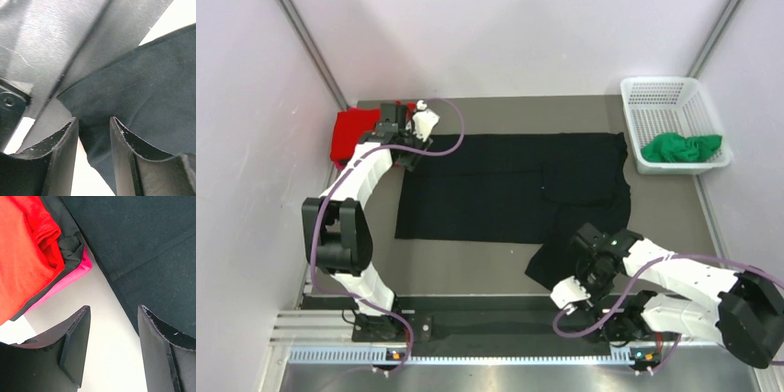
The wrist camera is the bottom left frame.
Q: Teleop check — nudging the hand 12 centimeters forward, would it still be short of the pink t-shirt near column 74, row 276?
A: No.
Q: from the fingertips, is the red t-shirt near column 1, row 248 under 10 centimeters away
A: No.
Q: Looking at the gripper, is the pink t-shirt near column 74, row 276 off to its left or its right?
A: Relative to my fingers, the pink t-shirt near column 74, row 276 is on my left.
